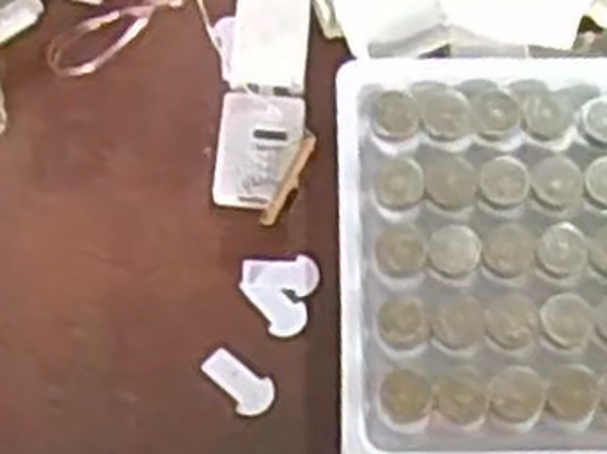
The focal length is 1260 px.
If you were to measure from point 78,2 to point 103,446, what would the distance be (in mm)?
112

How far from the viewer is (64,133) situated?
30.7 cm

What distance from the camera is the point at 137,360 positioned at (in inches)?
11.17

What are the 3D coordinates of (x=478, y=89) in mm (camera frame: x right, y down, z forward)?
(40, -31, 290)

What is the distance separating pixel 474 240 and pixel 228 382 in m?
0.06

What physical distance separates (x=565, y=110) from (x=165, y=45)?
96 millimetres

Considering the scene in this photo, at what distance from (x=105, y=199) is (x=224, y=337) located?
0.04 meters

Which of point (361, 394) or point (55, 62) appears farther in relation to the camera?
point (55, 62)

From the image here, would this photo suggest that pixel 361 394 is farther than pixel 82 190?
No

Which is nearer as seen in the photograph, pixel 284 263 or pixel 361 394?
pixel 361 394

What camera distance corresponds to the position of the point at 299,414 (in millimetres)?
280

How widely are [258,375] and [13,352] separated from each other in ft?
0.18

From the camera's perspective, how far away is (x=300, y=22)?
0.998 feet

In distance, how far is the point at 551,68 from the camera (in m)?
0.30

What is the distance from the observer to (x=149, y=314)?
28.8 centimetres

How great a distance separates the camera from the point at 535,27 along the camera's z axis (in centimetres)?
29.5

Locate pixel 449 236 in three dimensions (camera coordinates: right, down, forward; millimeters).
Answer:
(33, 2, 281)

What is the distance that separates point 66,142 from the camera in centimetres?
30.7

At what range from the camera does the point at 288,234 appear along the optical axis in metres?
0.29

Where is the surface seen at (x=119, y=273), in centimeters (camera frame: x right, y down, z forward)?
(-4.2, 1.1, 29.2)
